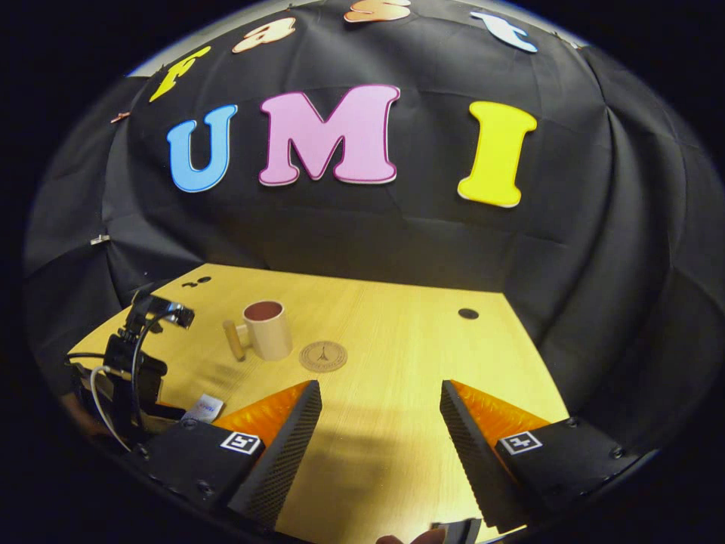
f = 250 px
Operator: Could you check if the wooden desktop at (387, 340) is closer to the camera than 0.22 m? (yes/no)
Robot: No.
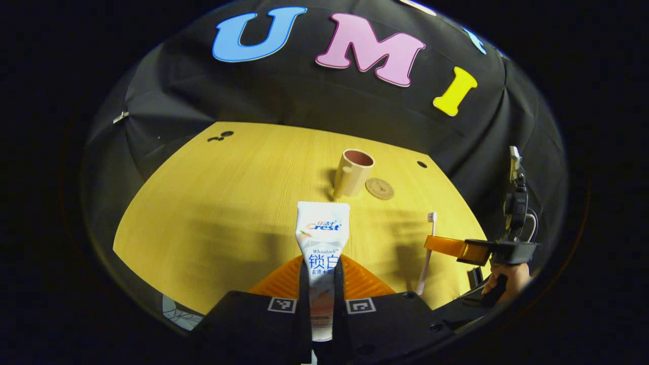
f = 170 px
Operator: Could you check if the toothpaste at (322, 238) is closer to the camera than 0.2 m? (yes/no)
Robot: Yes.
